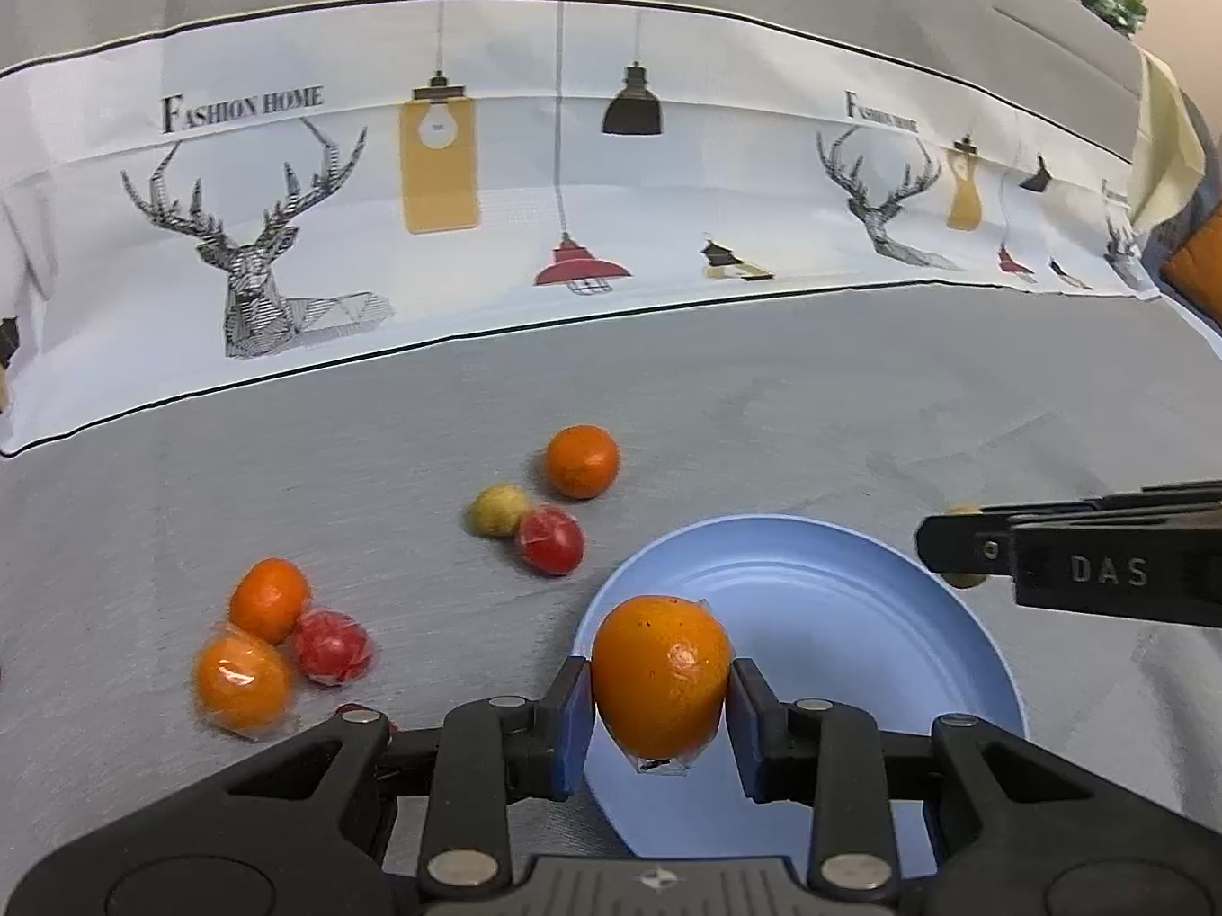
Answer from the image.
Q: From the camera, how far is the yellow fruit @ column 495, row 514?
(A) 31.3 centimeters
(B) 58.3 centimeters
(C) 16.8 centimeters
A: A
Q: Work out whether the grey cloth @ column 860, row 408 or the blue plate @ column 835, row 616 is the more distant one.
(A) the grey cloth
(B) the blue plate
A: A
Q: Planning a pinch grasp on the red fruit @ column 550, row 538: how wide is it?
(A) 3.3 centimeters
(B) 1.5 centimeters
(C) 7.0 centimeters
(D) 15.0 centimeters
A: A
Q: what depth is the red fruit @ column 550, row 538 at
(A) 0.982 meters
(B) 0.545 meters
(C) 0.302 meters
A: C
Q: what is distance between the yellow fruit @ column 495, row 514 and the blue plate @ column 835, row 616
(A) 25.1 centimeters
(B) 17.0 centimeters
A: B
